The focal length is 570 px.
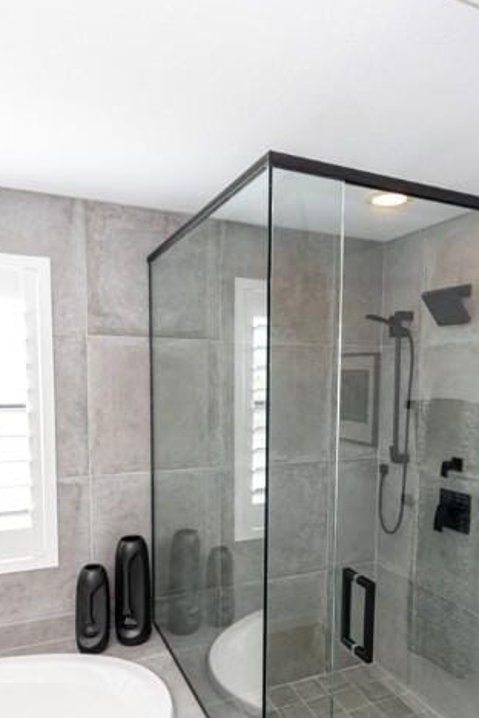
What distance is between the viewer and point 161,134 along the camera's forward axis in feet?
5.72

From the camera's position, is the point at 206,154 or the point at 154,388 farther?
the point at 154,388

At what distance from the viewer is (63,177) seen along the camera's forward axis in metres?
2.13

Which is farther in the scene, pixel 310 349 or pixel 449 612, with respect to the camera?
pixel 449 612

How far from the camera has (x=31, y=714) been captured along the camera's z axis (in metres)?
1.98

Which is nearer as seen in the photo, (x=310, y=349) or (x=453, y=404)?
(x=310, y=349)

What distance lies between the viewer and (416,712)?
2.01 meters

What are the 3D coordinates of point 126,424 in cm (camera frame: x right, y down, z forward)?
(-47, 28, 241)

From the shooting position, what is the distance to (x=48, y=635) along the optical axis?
2262 mm

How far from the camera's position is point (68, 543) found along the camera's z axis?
7.55 feet

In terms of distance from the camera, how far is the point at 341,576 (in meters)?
1.59

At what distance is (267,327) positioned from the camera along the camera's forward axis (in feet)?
4.60

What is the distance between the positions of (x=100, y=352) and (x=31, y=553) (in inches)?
33.4

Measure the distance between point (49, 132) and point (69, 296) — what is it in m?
0.72

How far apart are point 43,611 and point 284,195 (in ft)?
6.19

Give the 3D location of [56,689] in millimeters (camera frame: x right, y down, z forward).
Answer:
(-681, 1230, 2028)

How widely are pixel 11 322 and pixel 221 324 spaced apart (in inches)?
37.0

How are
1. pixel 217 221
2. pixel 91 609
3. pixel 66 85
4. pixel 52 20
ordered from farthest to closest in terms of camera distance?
pixel 91 609, pixel 217 221, pixel 66 85, pixel 52 20

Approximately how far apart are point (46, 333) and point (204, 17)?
1.40 meters

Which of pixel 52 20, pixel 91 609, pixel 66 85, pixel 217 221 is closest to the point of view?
pixel 52 20

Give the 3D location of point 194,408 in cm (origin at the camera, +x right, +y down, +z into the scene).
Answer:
(-15, 18, 199)

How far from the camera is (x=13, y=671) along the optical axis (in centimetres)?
205

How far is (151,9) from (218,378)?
3.08 ft
